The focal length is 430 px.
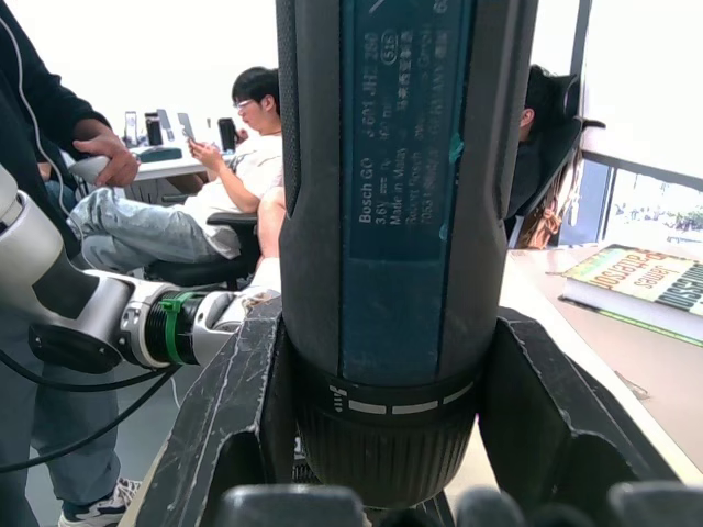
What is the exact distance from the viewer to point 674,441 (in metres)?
0.311

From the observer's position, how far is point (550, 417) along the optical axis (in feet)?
0.200

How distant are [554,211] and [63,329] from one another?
1.411 meters

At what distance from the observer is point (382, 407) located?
0.071 m

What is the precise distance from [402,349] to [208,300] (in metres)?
0.269

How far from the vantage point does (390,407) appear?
0.233 feet

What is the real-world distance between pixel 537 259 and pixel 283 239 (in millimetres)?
644

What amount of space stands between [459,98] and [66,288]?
34.3 cm

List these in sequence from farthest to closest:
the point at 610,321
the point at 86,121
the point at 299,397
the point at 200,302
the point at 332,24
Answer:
the point at 86,121, the point at 610,321, the point at 200,302, the point at 299,397, the point at 332,24

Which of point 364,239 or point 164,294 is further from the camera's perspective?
point 164,294

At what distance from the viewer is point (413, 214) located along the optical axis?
60 millimetres

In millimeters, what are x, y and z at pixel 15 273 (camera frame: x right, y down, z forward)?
(-230, 10, 292)

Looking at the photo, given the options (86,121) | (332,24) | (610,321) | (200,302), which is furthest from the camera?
(86,121)

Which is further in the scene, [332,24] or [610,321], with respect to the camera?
[610,321]

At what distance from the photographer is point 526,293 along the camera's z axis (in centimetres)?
54.6

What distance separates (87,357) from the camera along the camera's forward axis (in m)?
0.314

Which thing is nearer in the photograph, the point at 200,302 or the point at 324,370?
the point at 324,370

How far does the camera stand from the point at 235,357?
0.069 metres

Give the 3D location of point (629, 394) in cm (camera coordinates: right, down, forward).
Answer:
(22.9, 11.3, 35.9)

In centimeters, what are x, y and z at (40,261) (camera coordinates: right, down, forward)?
(-21.9, 0.2, 29.9)

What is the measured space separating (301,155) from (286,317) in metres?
0.027

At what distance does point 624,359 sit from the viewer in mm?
407

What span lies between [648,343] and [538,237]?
1061 mm
